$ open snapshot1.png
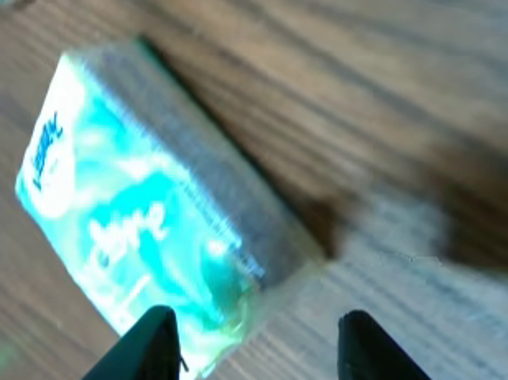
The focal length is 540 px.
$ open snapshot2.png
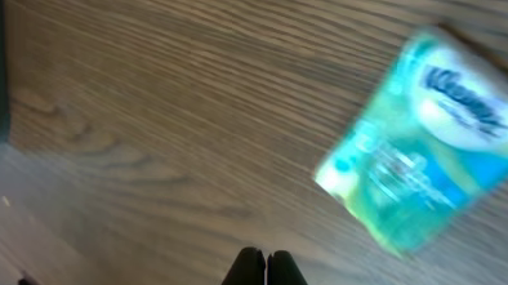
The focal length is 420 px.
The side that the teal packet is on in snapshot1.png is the left.
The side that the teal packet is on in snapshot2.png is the right.
